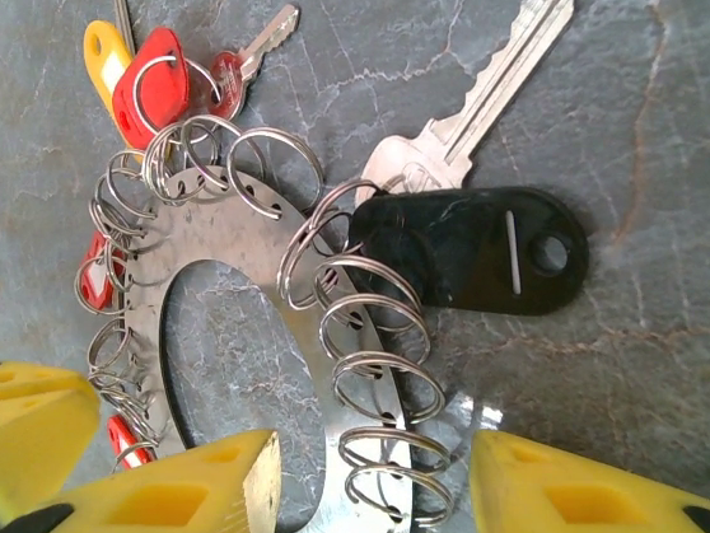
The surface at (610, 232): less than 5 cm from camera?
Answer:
No
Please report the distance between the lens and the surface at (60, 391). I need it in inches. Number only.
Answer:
6.4
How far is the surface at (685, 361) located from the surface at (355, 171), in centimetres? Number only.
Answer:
6.9
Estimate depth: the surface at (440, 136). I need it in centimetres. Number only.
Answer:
9.0
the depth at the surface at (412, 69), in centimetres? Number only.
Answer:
9.2
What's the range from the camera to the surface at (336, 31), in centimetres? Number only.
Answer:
10.3
